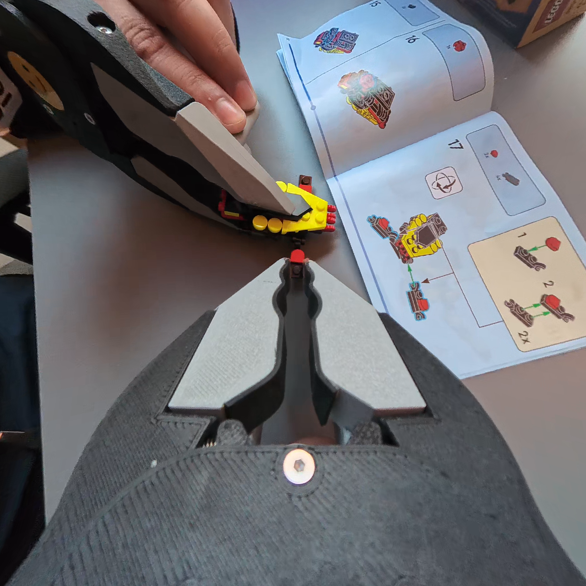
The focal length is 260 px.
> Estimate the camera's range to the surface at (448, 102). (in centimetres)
Approx. 14.5 centimetres.
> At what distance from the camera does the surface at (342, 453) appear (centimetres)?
Approx. 5.2 centimetres.
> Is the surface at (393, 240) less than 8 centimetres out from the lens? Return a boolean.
False
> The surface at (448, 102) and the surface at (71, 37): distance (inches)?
Approx. 7.2 inches.
